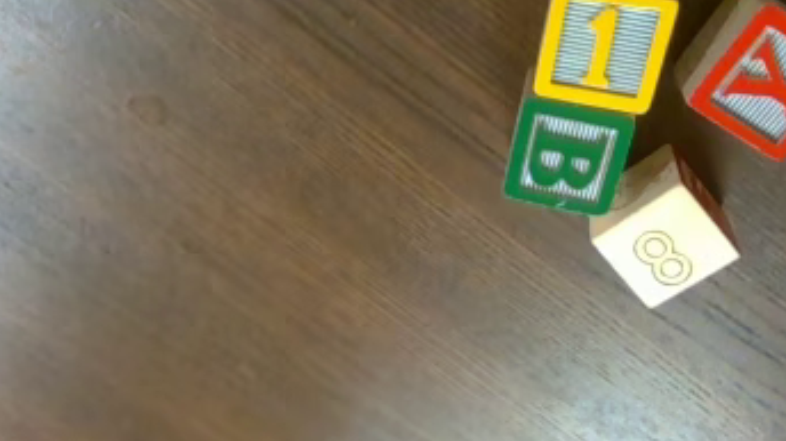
the green cube at (572, 138) breadth (mm):
30
lens-to-green cube at (572, 138) distance (mm):
196
